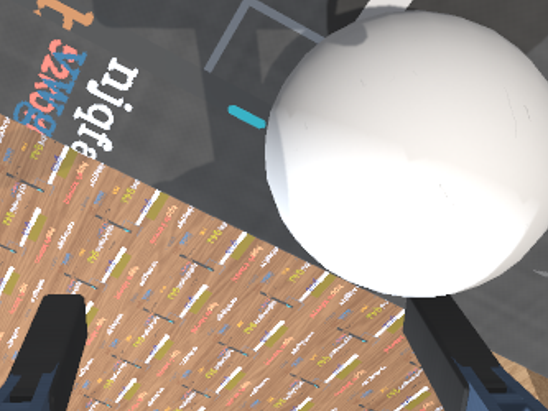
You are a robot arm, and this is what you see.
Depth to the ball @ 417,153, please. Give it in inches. 4 inches
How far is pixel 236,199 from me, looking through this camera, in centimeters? 17 centimeters
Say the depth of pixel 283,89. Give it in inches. 4 inches
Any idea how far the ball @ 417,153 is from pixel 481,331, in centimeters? 12 centimeters
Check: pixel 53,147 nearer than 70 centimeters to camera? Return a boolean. false
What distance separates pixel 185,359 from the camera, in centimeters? 154 centimeters
